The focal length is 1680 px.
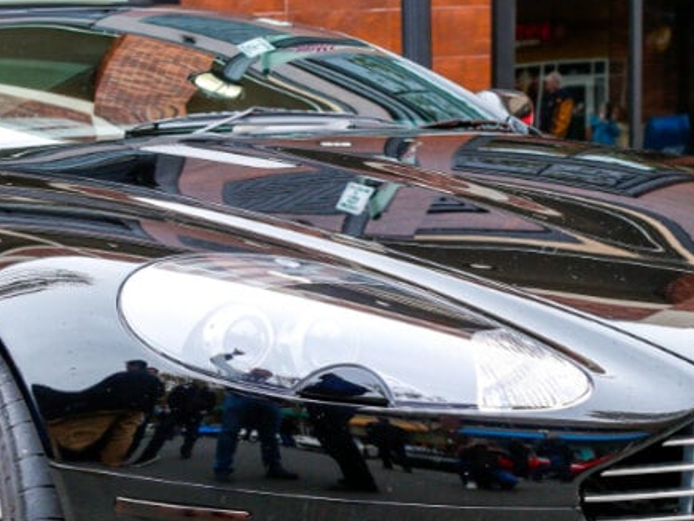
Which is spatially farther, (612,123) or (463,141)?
(612,123)

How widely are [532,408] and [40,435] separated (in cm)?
71

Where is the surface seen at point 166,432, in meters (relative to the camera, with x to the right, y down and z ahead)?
(-0.24, 0.23, 2.23)

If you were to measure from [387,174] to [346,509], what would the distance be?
1.00 m

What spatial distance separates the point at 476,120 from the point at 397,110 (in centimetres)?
22

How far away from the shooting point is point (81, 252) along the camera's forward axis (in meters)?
2.51

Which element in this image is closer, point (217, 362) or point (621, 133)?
point (217, 362)

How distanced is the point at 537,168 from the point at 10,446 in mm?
1249

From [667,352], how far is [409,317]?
34 cm

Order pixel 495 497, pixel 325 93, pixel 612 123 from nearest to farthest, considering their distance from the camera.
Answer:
pixel 495 497 → pixel 325 93 → pixel 612 123

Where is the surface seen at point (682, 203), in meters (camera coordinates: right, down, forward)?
(0.60, -0.10, 3.02)

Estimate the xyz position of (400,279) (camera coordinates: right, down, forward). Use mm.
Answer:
(76, 27, 2400)

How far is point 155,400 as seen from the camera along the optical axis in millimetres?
2251

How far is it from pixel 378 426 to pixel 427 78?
2.24 m

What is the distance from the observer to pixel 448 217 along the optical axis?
273 cm

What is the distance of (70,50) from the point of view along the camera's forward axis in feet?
12.2

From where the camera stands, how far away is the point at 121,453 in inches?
89.0

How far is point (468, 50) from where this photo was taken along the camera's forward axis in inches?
383

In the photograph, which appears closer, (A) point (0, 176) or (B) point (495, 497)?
(B) point (495, 497)

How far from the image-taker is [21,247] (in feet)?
8.48

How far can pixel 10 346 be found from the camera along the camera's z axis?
2435 mm

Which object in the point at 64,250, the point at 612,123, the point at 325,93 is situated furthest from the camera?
the point at 612,123

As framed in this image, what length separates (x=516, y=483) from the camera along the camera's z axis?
2.11 meters
